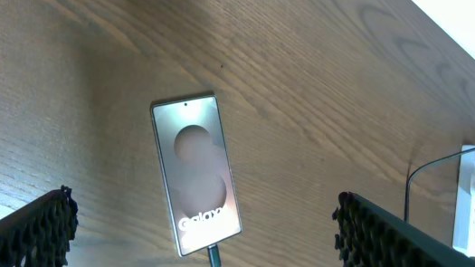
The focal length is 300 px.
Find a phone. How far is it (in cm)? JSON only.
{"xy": [204, 216], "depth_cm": 32.2}
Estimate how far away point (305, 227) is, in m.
0.395
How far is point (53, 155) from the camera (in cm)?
27.1
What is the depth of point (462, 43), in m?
0.637
